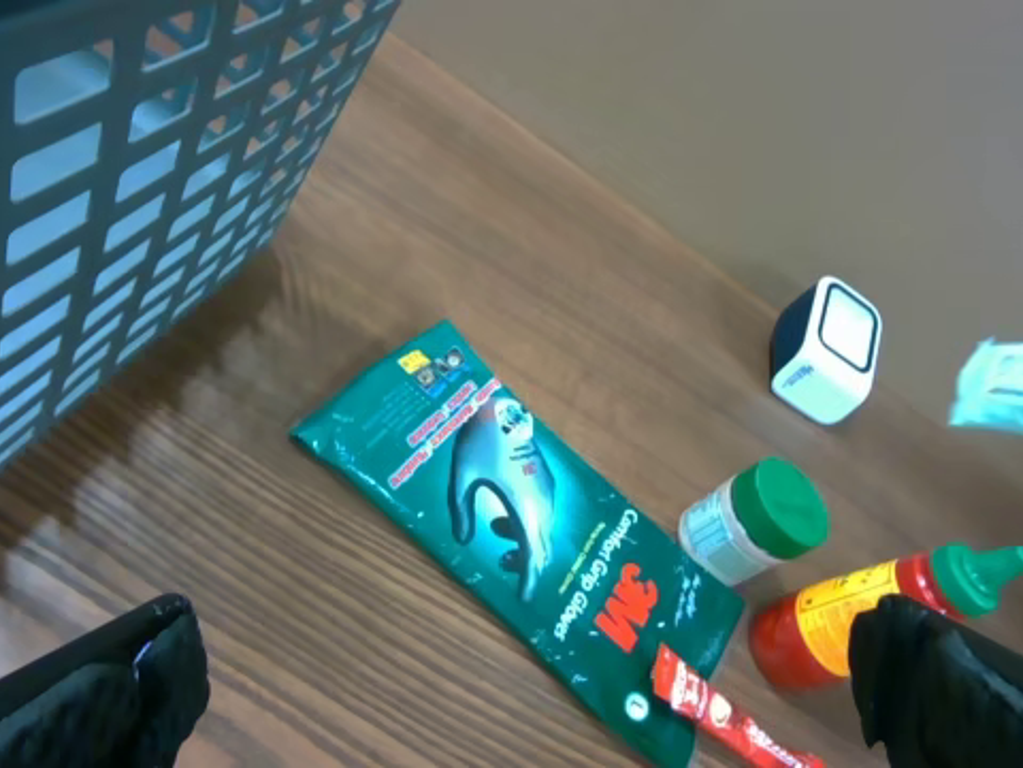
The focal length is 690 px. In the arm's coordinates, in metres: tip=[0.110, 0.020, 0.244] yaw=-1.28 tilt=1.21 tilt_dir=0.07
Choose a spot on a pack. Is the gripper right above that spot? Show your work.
Pack: at (425, 434)
Going straight down, the gripper lands: below the image
Offset right in the image ≈ 0.062 m
Offset up in the image ≈ 0.205 m
Image right, in the arm's axes = (cos(yaw), sin(yaw)) = (cos(-1.28), sin(-1.28)) = (0.287, -0.958)
Image up, in the arm's axes = (-sin(yaw), cos(yaw)) = (0.958, 0.287)
Move = offset right * image right + offset up * image up = 0.062 * (0.287, -0.958) + 0.205 * (0.958, 0.287) = (0.214, -0.001) m
New position = tip + move = (0.110, 0.020) + (0.214, -0.001) = (0.324, 0.019) m
Distance to move = sqrt(0.214^2 + (-0.001)^2) = 0.214 m
Lined up (within 0.02 m)? 0.214 >= 0.02, so no
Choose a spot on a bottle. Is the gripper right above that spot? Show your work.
Bottle: at (757, 523)
Going straight down, the gripper lands: below the image
Offset right in the image ≈ 0.273 m
Offset up in the image ≈ 0.181 m
Image right, in the arm's axes = (cos(yaw), sin(yaw)) = (cos(-1.28), sin(-1.28)) = (0.287, -0.958)
Image up, in the arm's axes = (-sin(yaw), cos(yaw)) = (0.958, 0.287)
Move = offset right * image right + offset up * image up = 0.273 * (0.287, -0.958) + 0.181 * (0.958, 0.287) = (0.252, -0.210) m
New position = tip + move = (0.110, 0.020) + (0.252, -0.210) = (0.362, -0.190) m
Distance to move = sqrt(0.252^2 + (-0.210)^2) = 0.328 m
Lined up (within 0.02 m)? 0.328 >= 0.02, so no
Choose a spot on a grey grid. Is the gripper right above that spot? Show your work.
Grey grid: at (241, 50)
Going straight down, the gripper lands: below the image
Offset right in the image ≈ -0.081 m
Offset up in the image ≈ 0.196 m
Image right, in the arm's axes = (cos(yaw), sin(yaw)) = (cos(-1.28), sin(-1.28)) = (0.287, -0.958)
Image up, in the arm's axes = (-sin(yaw), cos(yaw)) = (0.958, 0.287)
Move = offset right * image right + offset up * image up = -0.081 * (0.287, -0.958) + 0.196 * (0.958, 0.287) = (0.165, 0.134) m
New position = tip + move = (0.110, 0.020) + (0.165, 0.134) = (0.275, 0.154) m
Distance to move = sqrt(0.165^2 + 0.134^2) = 0.213 m
Lined up (within 0.02 m)? 0.213 >= 0.02, so no
